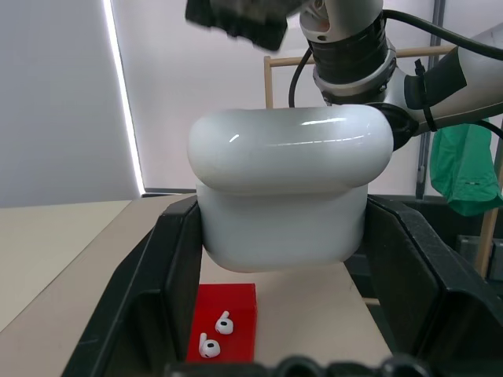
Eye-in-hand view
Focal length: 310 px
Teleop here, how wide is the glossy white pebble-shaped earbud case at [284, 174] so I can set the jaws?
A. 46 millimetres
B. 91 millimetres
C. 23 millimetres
A.
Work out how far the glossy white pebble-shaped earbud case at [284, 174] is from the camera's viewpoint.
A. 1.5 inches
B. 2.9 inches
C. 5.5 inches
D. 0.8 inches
B.
